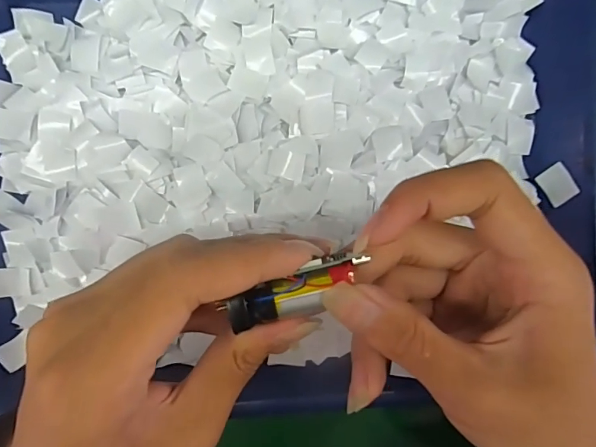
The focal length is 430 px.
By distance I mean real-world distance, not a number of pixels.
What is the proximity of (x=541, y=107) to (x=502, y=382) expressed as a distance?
0.561 feet

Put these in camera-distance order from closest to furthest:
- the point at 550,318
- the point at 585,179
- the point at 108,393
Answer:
the point at 108,393
the point at 550,318
the point at 585,179

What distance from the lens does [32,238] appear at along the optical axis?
0.752 feet

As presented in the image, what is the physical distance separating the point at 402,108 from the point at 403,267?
105 mm

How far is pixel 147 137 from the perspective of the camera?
9.26 inches

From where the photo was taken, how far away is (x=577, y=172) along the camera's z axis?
0.752ft

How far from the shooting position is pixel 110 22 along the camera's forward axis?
9.24 inches

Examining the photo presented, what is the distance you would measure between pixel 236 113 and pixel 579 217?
0.192 m

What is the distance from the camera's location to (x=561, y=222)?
237 mm

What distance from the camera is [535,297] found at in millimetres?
139

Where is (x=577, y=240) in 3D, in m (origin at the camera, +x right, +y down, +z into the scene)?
(0.151, 0.010, 0.232)

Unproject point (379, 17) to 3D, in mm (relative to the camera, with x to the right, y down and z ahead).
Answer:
(44, -110, 243)

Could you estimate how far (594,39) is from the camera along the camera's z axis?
0.748 ft

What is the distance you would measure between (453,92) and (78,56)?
202 mm

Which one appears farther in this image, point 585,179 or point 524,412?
point 585,179

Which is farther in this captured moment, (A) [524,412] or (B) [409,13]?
(B) [409,13]

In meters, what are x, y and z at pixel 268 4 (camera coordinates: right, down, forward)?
(-0.016, -0.116, 0.242)

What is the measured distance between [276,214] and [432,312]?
96 mm

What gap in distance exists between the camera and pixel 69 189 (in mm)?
230

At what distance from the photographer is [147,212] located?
235mm

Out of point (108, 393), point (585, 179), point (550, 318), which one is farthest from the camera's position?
point (585, 179)

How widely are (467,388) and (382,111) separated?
152 millimetres

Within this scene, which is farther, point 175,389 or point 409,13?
point 409,13
